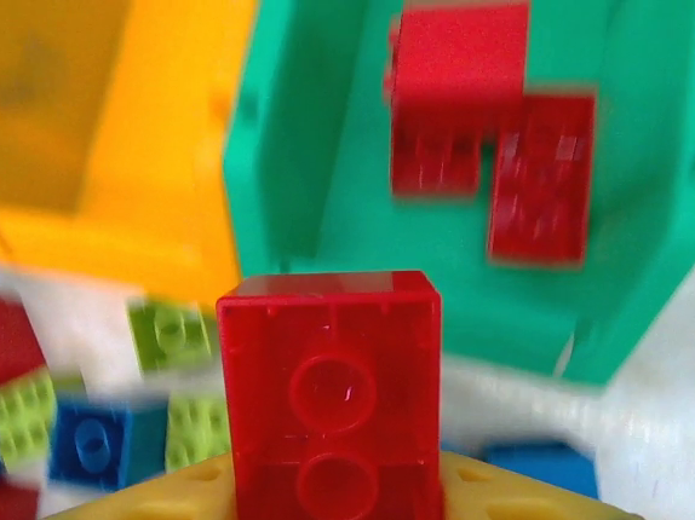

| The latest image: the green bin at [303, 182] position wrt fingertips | Left by 12 millimetres, up by 36 millimetres and forward by 98 millimetres |
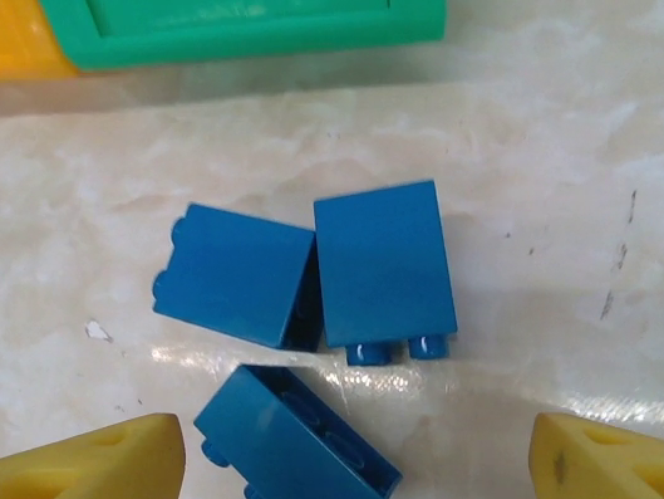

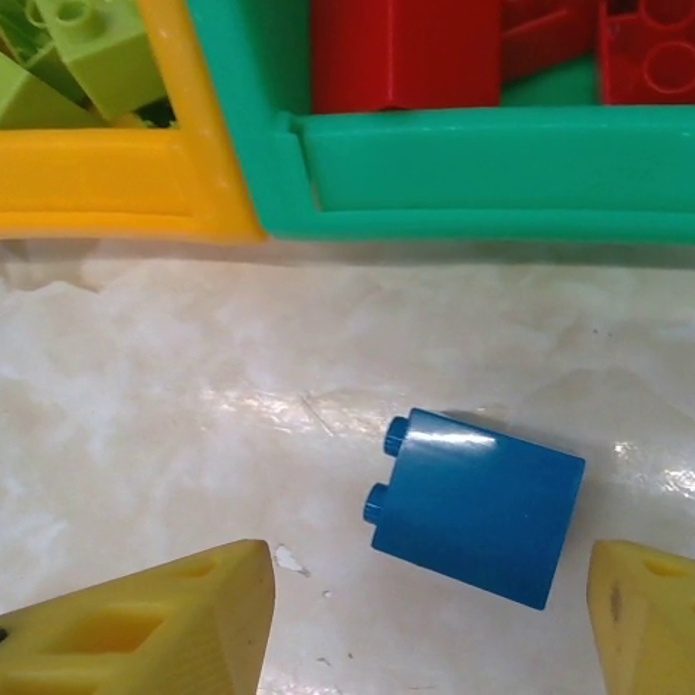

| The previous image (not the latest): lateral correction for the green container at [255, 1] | Left |
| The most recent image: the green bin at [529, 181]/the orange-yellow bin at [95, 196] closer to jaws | The green bin |
